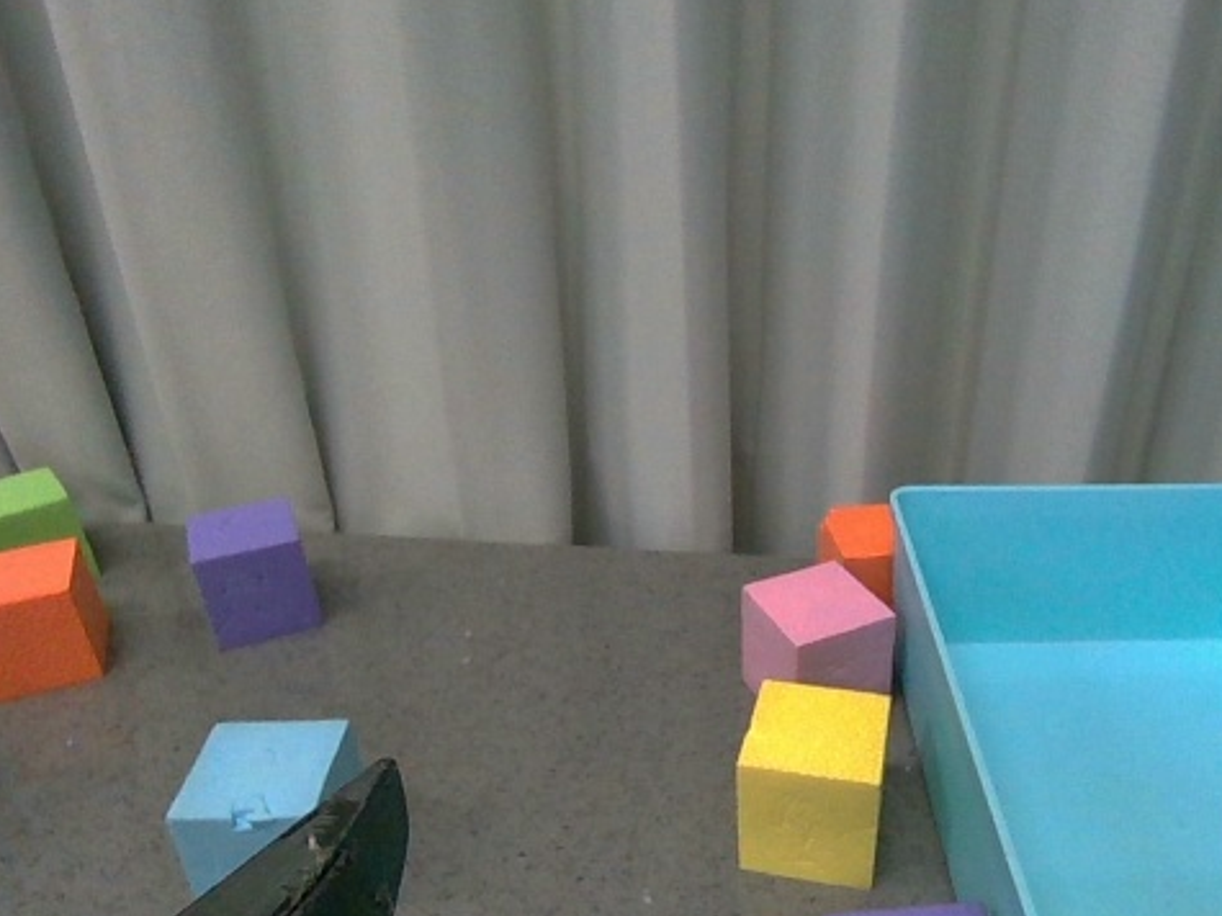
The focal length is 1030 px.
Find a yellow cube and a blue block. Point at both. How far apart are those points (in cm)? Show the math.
Yellow cube: pixel (814, 744), depth ≈ 42.9 cm
Blue block: pixel (261, 775), depth ≈ 41.9 cm
Difference in the image plane ≈ 22.8 cm
Depth difference = 42.9 − 41.9 = 1.0 cm
Straight-line distance = √(difference in the image plane² + depth difference²) = √(22.8² + 1.0²) = 22.8 cm
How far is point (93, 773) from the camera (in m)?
0.510
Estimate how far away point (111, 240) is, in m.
0.607
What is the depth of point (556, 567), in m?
0.677
